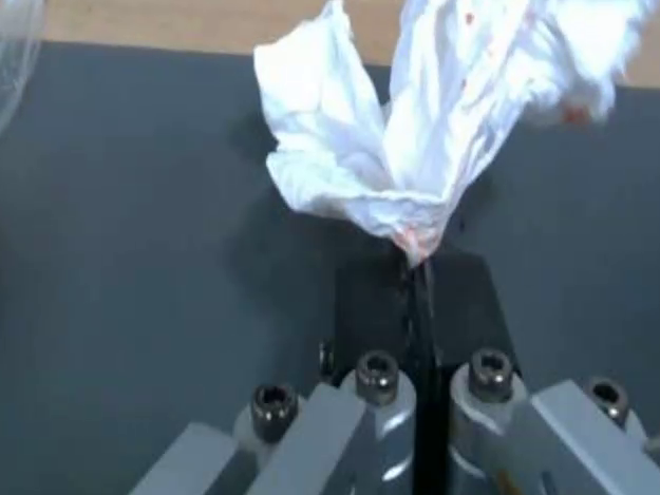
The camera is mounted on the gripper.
Prompt: Is it more than 5.9 centimetres from the camera to the spot at [454, 121]? Answer yes or no.
Response: Yes.

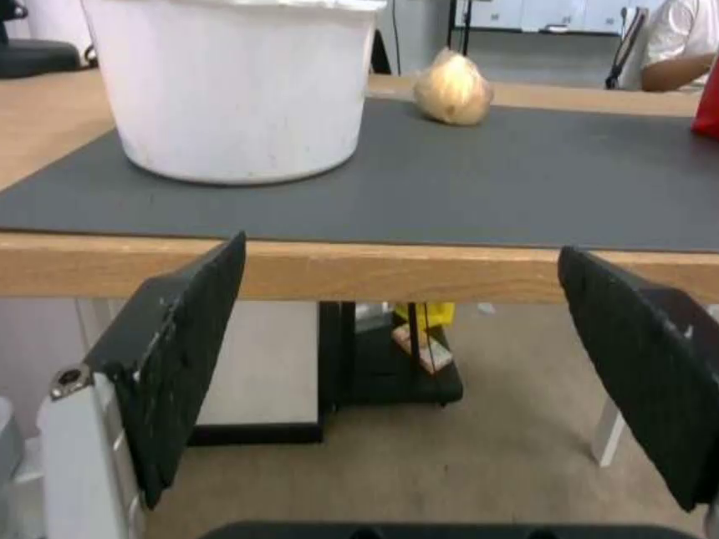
Prompt: Is it more than 12 centimetres from the camera to the bowl at [232, 82]? Answer yes or no.
Response: Yes.

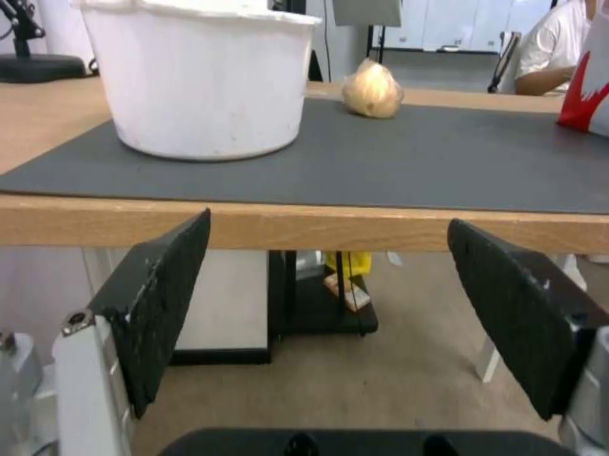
Prompt: Is it more than 4.3 centimetres from the camera to the spot at [133, 261]? Answer yes or no.
Response: Yes.

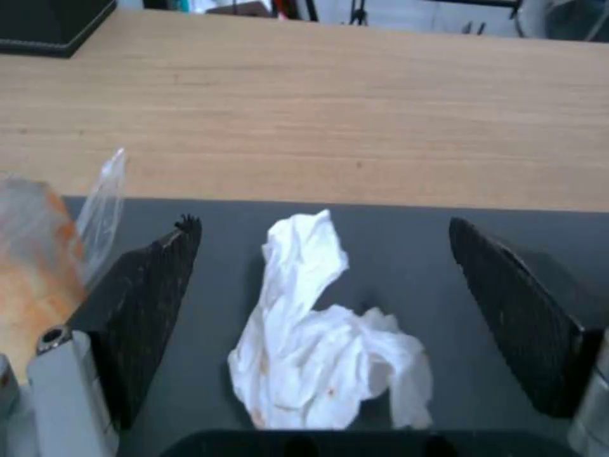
Prompt: Is it more than 10 centimetres from the camera to the crumpled tissue at [323, 343]? Answer yes or no.
Response: Yes.

